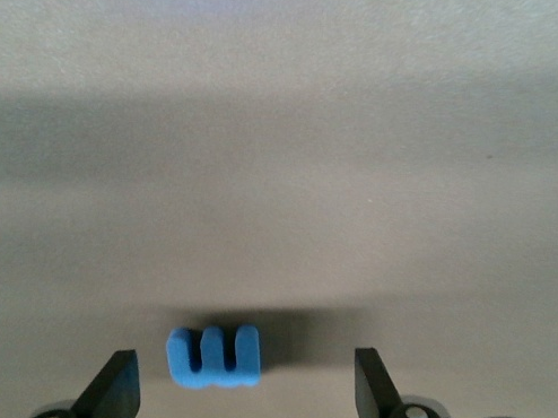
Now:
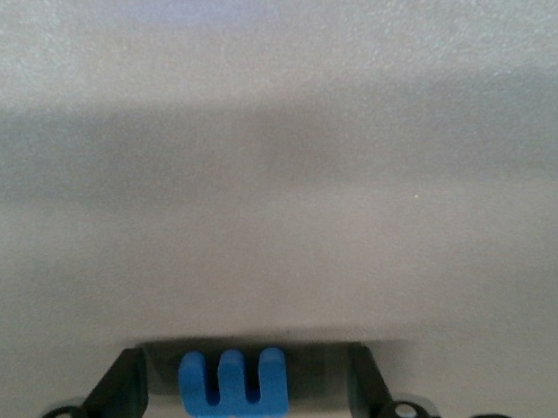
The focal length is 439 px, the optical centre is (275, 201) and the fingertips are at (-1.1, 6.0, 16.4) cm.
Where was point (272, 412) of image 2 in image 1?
[247, 380]
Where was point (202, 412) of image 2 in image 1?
[186, 378]
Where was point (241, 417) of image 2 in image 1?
[219, 383]
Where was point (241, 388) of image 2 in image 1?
[220, 358]
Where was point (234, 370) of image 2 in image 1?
[216, 346]
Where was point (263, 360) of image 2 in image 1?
[241, 336]
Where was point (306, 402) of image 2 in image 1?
[276, 367]
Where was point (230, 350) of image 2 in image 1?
[213, 327]
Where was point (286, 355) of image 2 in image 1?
[261, 331]
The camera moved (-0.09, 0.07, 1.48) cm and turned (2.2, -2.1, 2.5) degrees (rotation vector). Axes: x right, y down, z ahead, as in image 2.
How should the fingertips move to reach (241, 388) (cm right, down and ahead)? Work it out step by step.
Same point in image 1: (220, 358)
Lens distortion: small
Without the rotation = (220, 358) rotated by (-2.2, 2.1, -2.5) degrees = (243, 379)
Parallax in y = 379 - 388 = -9 px, too small to triangulate
Depth by eye ≈ 14.4 cm
Right of the camera = (x - centre x) * depth / focal length = (241 - 275) * 14.4 / 439 = -1.1 cm
Down from the camera = (y - centre y) * depth / focal length = (388 - 201) * 14.4 / 439 = 6.1 cm
Offset = (right, down, depth) - fingertips = (-1.1, 6.1, 14.4) - (-1.1, 6.0, 16.4) = (0.0, 0.1, -2.0) cm
Would closing now pinch that exact spot? yes
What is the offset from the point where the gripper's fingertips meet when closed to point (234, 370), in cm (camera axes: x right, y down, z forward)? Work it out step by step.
Same point in image 1: (216, 346)
Lens distortion: small
Without the rotation = (216, 346) rotated by (-2.2, 2.1, -2.5) degrees = (238, 366)
Parallax in x = 238 - 234 = 4 px, too small to triangulate
Depth by eye ≈ 14.3 cm
Right of the camera = (x - centre x) * depth / focal length = (234 - 275) * 14.3 / 439 = -1.3 cm
Down from the camera = (y - centre y) * depth / focal length = (370 - 201) * 14.3 / 439 = 5.5 cm
Offset = (right, down, depth) - fingertips = (-1.3, 5.5, 14.3) - (-1.1, 6.0, 16.4) = (-0.2, -0.5, -2.1) cm
Would closing now pinch that exact spot? yes
